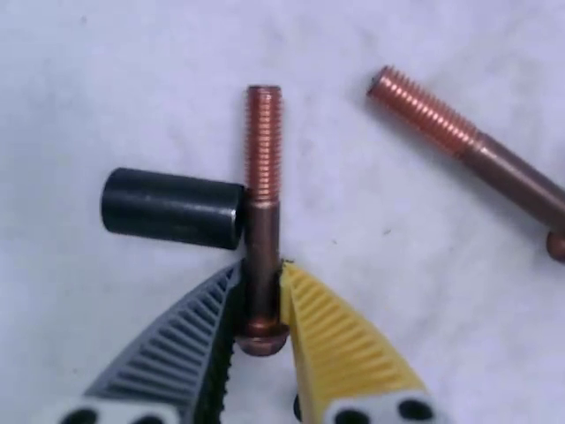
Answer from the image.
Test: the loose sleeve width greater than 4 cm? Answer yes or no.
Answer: no
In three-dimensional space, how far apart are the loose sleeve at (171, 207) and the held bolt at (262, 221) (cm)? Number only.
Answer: 2.4
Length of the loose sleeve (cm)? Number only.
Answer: 3.6
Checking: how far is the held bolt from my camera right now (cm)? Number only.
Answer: 10.7
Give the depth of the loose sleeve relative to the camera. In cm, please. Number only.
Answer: 10.1
